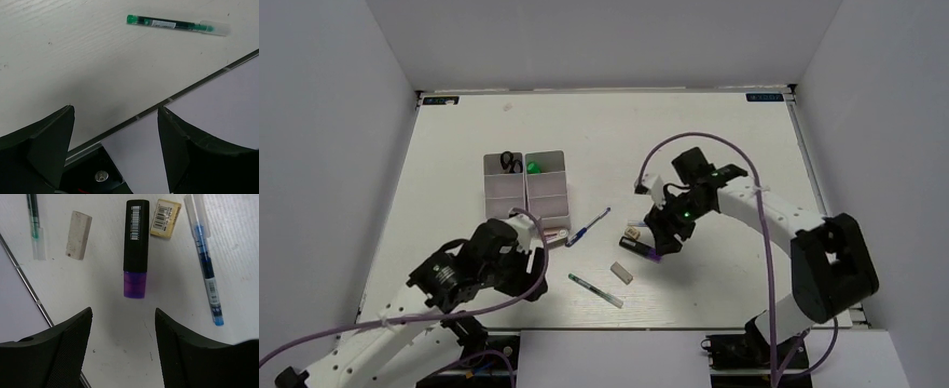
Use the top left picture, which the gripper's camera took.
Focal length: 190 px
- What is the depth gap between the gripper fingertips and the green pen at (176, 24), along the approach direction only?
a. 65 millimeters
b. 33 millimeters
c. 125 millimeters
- c
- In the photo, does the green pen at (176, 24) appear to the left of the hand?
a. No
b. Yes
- a
